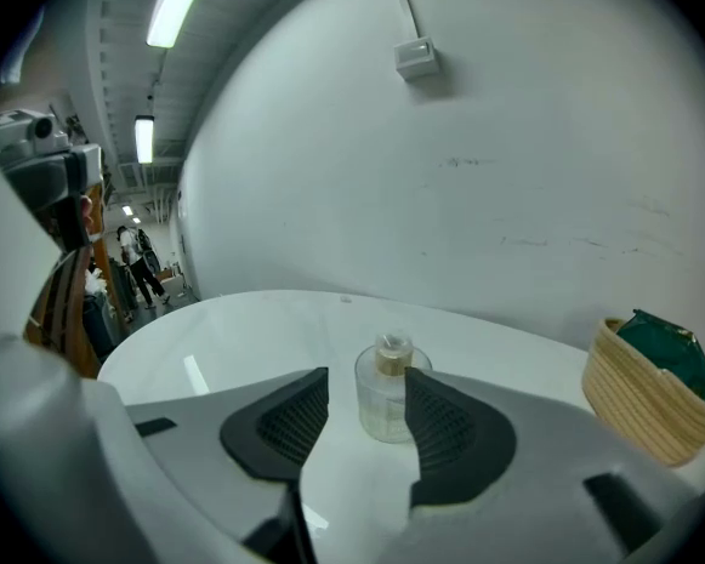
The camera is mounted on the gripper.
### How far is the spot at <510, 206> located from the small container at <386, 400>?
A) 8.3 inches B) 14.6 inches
B

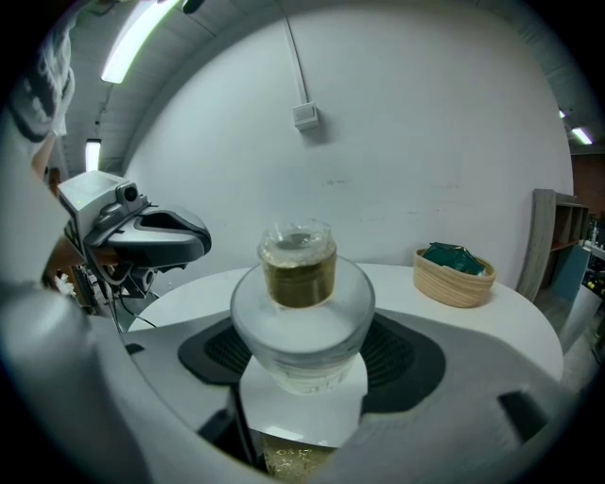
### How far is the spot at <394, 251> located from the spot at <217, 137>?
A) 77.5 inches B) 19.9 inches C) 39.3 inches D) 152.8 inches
C

